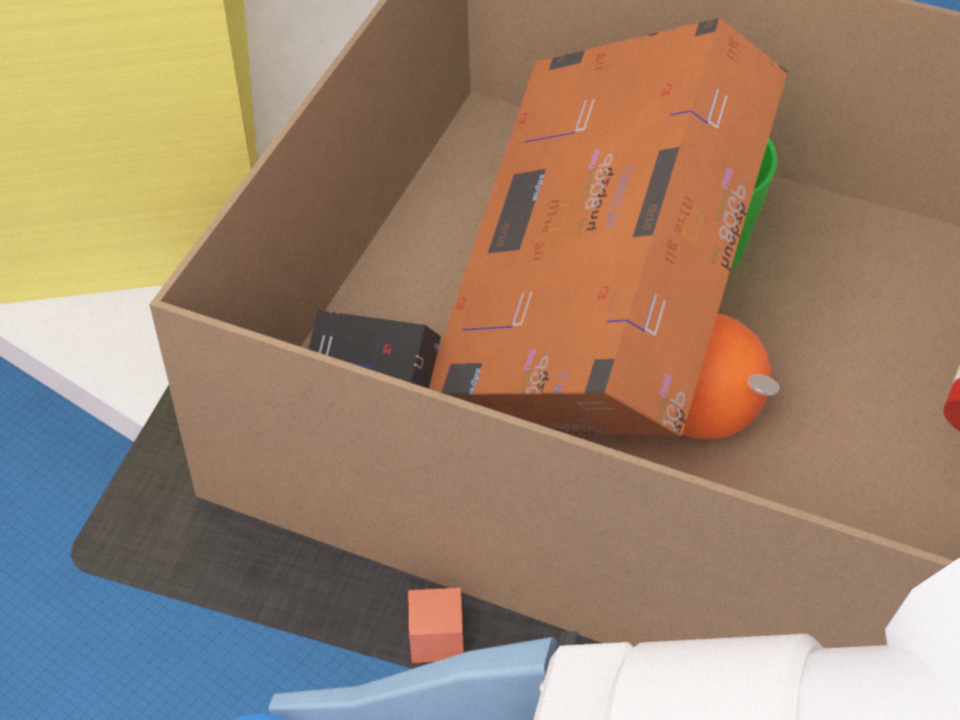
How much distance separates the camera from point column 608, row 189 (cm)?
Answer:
98.0
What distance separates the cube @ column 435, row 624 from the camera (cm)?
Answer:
94.8
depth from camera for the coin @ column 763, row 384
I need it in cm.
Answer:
100.4
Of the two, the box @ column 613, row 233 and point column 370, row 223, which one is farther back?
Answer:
point column 370, row 223
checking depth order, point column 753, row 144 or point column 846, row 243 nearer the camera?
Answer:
point column 753, row 144
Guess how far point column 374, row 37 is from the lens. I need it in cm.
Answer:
107.8
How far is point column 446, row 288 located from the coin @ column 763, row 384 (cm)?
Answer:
24.2
